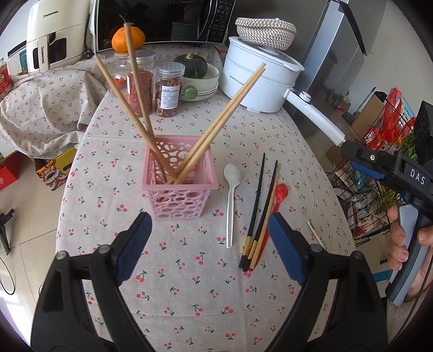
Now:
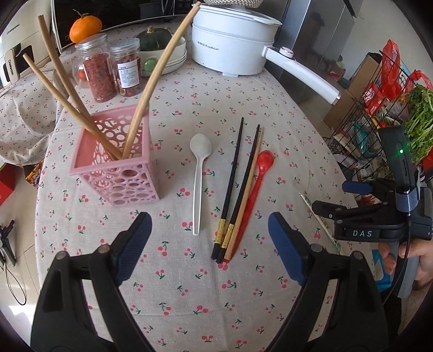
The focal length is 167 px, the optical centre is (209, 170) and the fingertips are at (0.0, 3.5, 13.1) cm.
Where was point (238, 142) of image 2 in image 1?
[261, 174]
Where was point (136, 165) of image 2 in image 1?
[203, 189]
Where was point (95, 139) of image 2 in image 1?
[155, 159]
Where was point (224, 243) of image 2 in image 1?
[250, 255]
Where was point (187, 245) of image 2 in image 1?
[220, 256]
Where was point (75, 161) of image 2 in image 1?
[146, 178]
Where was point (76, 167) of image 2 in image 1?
[148, 183]
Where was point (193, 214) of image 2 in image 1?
[227, 231]
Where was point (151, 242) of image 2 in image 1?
[188, 252]
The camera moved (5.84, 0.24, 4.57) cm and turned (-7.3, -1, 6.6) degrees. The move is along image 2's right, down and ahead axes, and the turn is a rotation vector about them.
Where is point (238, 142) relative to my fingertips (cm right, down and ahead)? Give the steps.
Match in image 1: (261, 174)
Lens distortion: too large to triangulate
Estimated depth ≈ 26.9 cm
Right of the camera ≈ 4.9 cm
Down from the camera ≈ -4.6 cm
Offset = (right, down, depth) - fingertips = (4.9, -4.6, 26.9) - (0.0, 3.5, 13.1) = (4.9, -8.1, 13.8) cm
Between the fingers? no
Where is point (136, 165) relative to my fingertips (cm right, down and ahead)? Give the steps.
Match in image 1: (203, 189)
Lens distortion: too large to triangulate
Estimated depth ≈ 12.8 cm
Right of the camera ≈ -6.0 cm
Down from the camera ≈ -0.4 cm
Offset = (right, down, depth) - fingertips = (-6.0, -0.4, 12.8) - (0.0, 3.5, 13.1) = (-6.0, -3.9, -0.3) cm
Between the fingers? no
